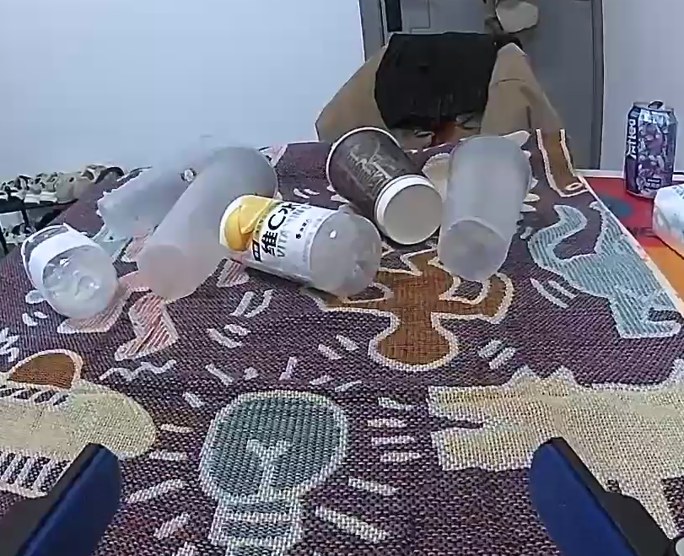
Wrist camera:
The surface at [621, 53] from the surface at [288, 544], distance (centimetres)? I'd say 185.6 cm.
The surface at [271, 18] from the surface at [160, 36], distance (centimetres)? I'd say 44.0 cm.
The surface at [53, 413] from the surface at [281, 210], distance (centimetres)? I'd say 23.1 cm.
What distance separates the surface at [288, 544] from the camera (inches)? Estimated at 8.3 in.
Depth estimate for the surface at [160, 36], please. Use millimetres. The depth is 1746 mm.
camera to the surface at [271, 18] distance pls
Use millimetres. About 1709 mm.
